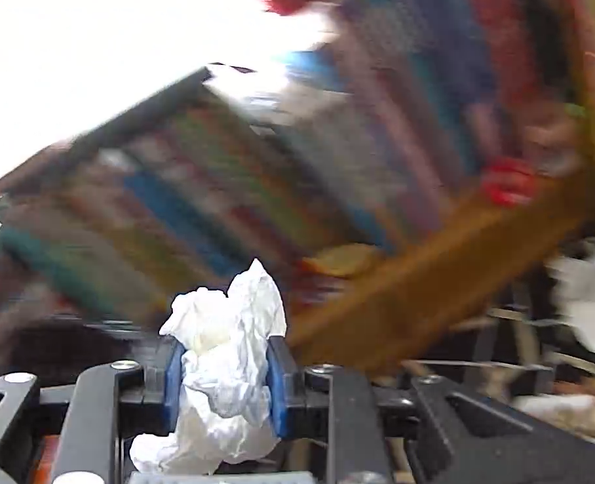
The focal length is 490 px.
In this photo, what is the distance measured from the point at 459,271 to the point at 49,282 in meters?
0.372

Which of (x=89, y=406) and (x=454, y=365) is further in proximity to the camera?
(x=454, y=365)

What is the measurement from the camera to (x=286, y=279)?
469 mm

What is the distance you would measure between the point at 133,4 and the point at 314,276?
0.335 metres

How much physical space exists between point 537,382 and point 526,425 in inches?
13.71

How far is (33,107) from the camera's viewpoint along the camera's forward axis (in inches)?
18.63

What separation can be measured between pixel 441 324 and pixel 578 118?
0.786 ft

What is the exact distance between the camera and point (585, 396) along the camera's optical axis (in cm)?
30.5

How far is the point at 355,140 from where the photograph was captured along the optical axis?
0.380 meters

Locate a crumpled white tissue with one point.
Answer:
(229, 372)

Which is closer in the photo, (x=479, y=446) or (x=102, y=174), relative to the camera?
(x=479, y=446)

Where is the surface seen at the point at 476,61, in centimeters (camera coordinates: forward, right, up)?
(40.5, 16.8, 16.0)

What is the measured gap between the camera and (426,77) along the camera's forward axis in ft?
1.297

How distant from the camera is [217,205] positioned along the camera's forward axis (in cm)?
42.6

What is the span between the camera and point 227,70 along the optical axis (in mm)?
363

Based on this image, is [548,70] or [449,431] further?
[548,70]

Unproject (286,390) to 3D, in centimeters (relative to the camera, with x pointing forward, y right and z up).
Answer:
(9.8, -0.2, -3.1)

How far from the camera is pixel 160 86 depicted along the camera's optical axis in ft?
1.202
